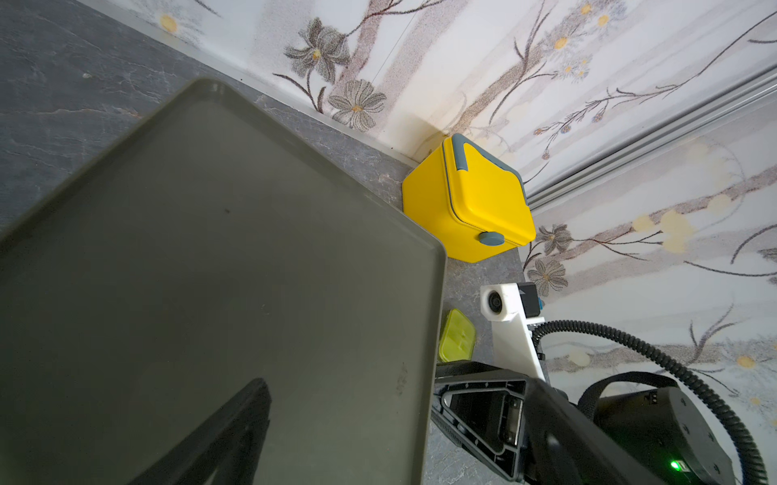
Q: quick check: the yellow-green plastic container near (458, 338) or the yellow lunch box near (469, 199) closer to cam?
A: Of the yellow-green plastic container near (458, 338) and the yellow lunch box near (469, 199), the camera is closer to the yellow lunch box.
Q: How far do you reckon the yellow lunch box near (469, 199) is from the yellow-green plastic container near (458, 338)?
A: The distance from the yellow lunch box near (469, 199) to the yellow-green plastic container near (458, 338) is 23.4 centimeters.
